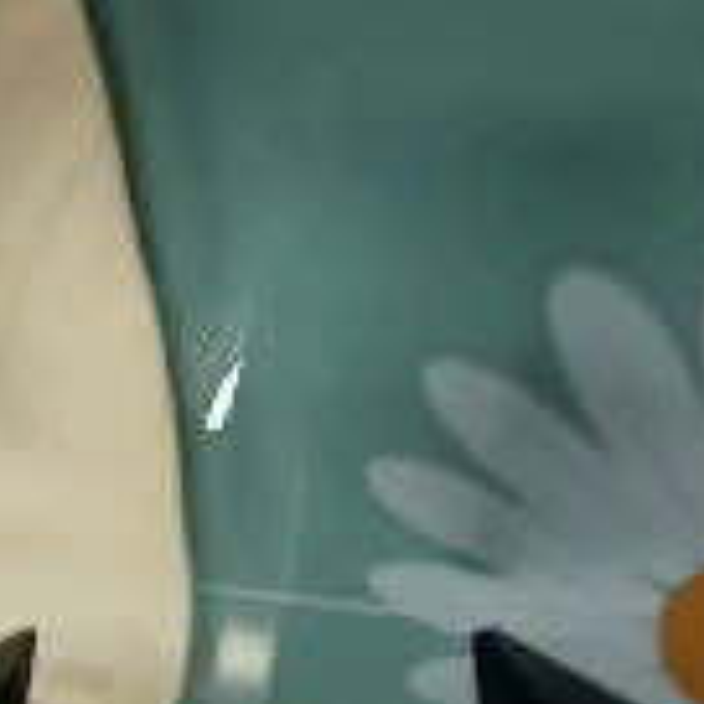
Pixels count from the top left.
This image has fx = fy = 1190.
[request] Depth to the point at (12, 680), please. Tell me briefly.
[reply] From the viewpoint of this photo, the point at (12, 680) is 17.2cm away.
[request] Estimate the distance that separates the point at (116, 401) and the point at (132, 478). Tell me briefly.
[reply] The segment joining the point at (116, 401) and the point at (132, 478) has a length of 1.6cm.
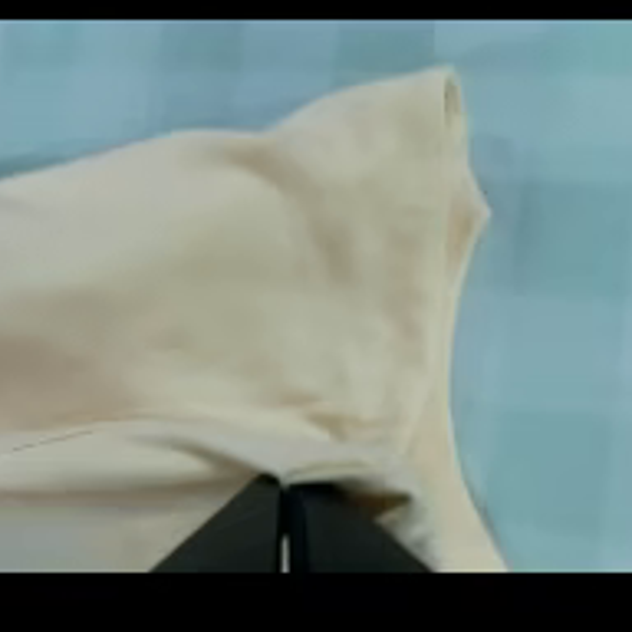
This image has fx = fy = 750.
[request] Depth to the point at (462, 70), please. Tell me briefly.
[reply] From the viewpoint of this photo, the point at (462, 70) is 31.1cm away.
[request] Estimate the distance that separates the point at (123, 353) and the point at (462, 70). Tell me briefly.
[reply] The segment joining the point at (123, 353) and the point at (462, 70) has a length of 17.7cm.
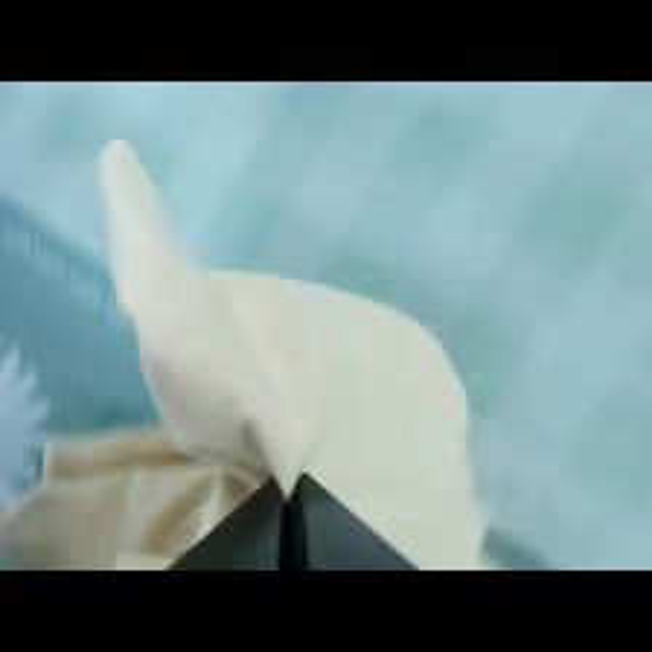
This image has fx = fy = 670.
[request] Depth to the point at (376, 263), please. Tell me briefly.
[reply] From the viewpoint of this photo, the point at (376, 263) is 35.1cm away.
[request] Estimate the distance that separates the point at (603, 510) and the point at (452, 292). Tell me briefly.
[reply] The segment joining the point at (603, 510) and the point at (452, 292) has a length of 12.2cm.
